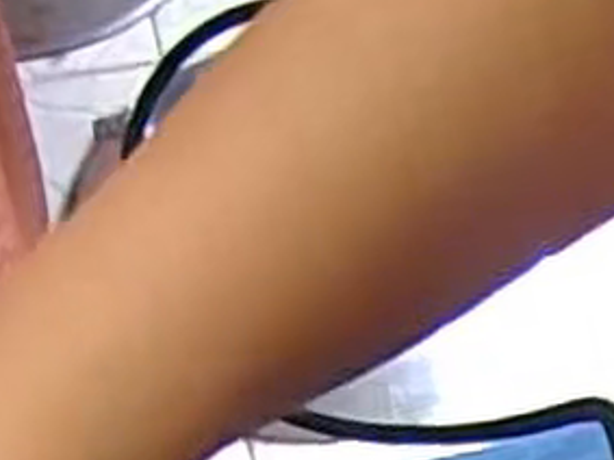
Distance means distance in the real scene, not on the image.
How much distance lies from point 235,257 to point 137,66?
3.576 feet

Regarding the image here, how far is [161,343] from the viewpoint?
274 millimetres

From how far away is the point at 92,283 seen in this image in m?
0.277

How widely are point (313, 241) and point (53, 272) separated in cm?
4.8

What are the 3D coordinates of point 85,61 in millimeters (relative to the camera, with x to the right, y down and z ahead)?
(-194, -148, 1338)

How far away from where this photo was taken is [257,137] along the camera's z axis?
28.7 centimetres

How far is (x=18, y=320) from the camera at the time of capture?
27.5 centimetres

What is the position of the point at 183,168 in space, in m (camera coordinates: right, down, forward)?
(-0.023, -0.012, 0.287)

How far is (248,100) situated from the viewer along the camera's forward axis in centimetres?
29.3

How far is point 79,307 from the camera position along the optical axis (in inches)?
10.80

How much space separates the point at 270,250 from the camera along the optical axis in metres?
0.279

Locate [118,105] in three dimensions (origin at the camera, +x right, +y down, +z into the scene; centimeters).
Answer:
(-16.4, -10.9, 133.2)

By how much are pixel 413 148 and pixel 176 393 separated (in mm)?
63

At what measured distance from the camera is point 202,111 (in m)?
0.294

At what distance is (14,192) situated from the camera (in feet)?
2.654
